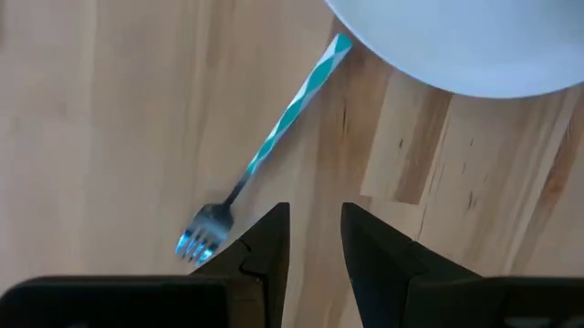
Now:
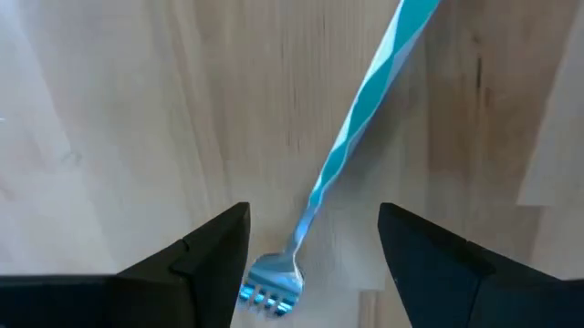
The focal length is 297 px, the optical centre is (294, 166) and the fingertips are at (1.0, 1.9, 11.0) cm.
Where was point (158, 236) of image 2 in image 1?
[135, 188]
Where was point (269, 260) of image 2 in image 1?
[209, 209]
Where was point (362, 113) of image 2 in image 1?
[286, 121]
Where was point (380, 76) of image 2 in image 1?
[298, 103]
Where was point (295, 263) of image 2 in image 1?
[229, 213]
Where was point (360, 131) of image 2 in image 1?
[284, 131]
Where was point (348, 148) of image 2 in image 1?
[275, 139]
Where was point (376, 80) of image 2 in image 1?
[296, 105]
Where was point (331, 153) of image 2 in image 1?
[266, 141]
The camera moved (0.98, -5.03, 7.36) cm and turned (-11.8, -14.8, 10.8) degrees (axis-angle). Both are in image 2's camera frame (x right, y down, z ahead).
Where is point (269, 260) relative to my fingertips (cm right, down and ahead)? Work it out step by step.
Same point in image 1: (209, 209)
Lens distortion: small
With the camera's turn undone = (209, 209) rotated by (11.8, 14.8, -10.8) degrees = (292, 154)
Parallax in y = 154 - 260 = -106 px
Pixels from centre = 154 - 166 = -12 px
Depth = (focal length * move down - pixels from centre * move ahead) / parallax = (297 * (-5.03) - (-12) * 7.36) / (-106) = (-1493.91 - (-88.32)) / (-106) = -1405.59 / (-106) = 13.3 cm
Right of the camera = (x - centre x) * depth / focal length = (269 - 294) * 13.3 / 297 = -1.1 cm
Down from the camera = (y - centre y) * depth / focal length = (260 - 166) * 13.3 / 297 = 4.2 cm
From the fingertips = (right, down, depth) - fingertips = (-1.1, 4.2, 13.3) - (1.0, 1.9, 11.0) = (-2.1, 2.3, 2.3) cm
If I closed now, would that point be between the fingertips? no
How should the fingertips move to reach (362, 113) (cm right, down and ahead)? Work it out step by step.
Same point in image 1: (286, 121)
Lens distortion: small
With the camera's turn undone = (286, 121) rotated by (11.8, 14.8, -10.8) degrees = (350, 49)
Parallax in y = 49 - 113 = -64 px
Pixels from centre = 49 - 166 = -117 px
Depth = (focal length * move down - pixels from centre * move ahead) / parallax = (297 * (-5.03) - (-117) * 7.36) / (-64) = (-1493.91 - (-861.12)) / (-64) = -632.79 / (-64) = 9.9 cm
Right of the camera = (x - centre x) * depth / focal length = (362 - 294) * 9.9 / 297 = 2.3 cm
Down from the camera = (y - centre y) * depth / focal length = (113 - 166) * 9.9 / 297 = -1.8 cm
From the fingertips = (right, down, depth) - fingertips = (2.3, -1.8, 9.9) - (1.0, 1.9, 11.0) = (1.3, -3.7, -1.1) cm
If I closed now, would that point be between the fingertips? no
